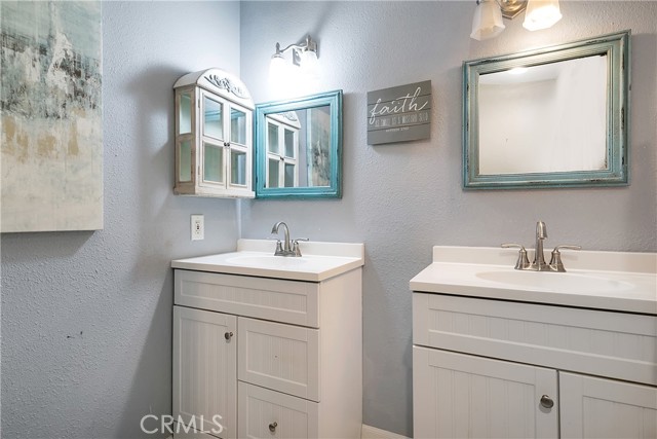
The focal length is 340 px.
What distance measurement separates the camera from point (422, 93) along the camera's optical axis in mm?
1471

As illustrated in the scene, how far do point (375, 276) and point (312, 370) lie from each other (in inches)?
20.7

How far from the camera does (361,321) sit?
1.57 meters

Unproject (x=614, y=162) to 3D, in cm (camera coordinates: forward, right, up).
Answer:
(118, 99, 20)

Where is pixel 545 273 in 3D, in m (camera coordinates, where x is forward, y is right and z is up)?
(1.21, 0.77, -0.19)

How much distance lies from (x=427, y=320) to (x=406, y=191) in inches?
24.4

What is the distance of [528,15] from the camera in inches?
47.1

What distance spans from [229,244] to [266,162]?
1.57 feet

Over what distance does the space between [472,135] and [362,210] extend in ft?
1.84

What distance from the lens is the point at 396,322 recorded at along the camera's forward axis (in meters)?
1.51

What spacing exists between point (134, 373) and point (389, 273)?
1.12 m

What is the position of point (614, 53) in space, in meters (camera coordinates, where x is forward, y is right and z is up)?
(1.18, 0.99, 0.57)

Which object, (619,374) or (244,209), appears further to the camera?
(244,209)

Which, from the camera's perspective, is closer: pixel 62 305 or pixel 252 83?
pixel 62 305

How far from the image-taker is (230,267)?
52.6 inches

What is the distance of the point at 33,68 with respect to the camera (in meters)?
1.03

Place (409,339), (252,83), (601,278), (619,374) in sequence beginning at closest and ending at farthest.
(619,374) < (601,278) < (409,339) < (252,83)

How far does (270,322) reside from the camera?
1.27 m

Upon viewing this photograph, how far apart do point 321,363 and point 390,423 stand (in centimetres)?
57

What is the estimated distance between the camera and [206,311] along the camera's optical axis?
1.41 m

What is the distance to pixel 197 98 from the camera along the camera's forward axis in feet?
4.75

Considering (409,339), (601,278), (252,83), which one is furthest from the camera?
(252,83)

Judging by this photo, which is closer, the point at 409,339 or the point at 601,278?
the point at 601,278
